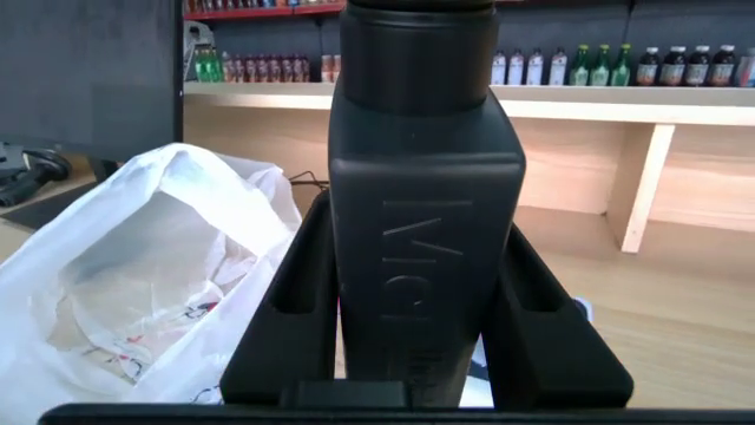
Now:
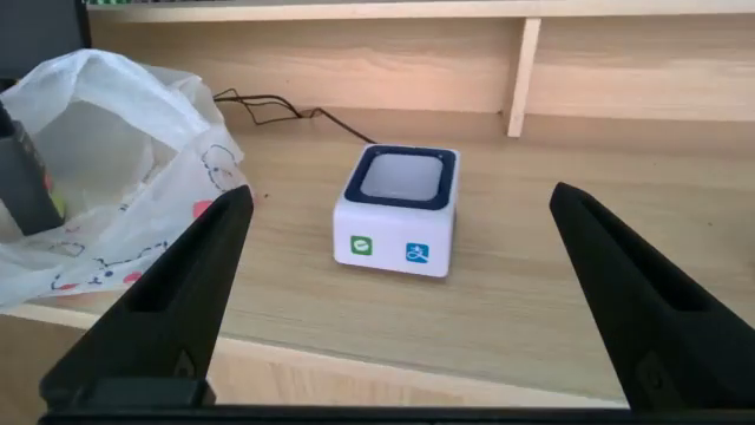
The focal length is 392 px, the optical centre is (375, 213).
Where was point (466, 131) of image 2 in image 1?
[569, 239]
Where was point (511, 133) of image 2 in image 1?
[627, 248]
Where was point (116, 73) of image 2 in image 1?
[199, 169]
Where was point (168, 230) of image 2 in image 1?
hidden
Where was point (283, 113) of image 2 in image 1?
hidden
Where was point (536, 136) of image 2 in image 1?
[660, 253]
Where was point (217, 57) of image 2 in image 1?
[297, 138]
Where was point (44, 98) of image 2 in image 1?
[129, 191]
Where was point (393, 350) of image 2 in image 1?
out of view
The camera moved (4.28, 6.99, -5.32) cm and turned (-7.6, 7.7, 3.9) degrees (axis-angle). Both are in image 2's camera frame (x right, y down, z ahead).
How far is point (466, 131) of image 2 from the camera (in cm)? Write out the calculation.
Match in image 1: (569, 239)
Lens distortion: small
Corrected for the turn = (569, 239) rotated by (7.6, -7.7, -3.9) degrees = (507, 176)
Shift in y = 176 − 131 = 45 px
Pixels from centre = 176 − 213 = -37 px
Depth = (focal length × move down − pixels from centre × move ahead) / shift = (392 × 6.99 − (-37) × (-5.32)) / 45 = (2740.08 − 196.84) / 45 = 2543.24 / 45 = 56.5 cm
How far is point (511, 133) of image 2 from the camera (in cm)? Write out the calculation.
Match in image 1: (627, 248)
Lens distortion: small
Corrected for the turn = (627, 248) rotated by (7.6, -7.7, -3.9) degrees = (558, 181)
Shift in y = 181 − 133 = 48 px
Pixels from centre = 181 − 213 = -32 px
Depth = (focal length × move down − pixels from centre × move ahead) / shift = (392 × 6.99 − (-32) × (-5.32)) / 48 = (2740.08 − 170.24) / 48 = 2569.84 / 48 = 53.5 cm
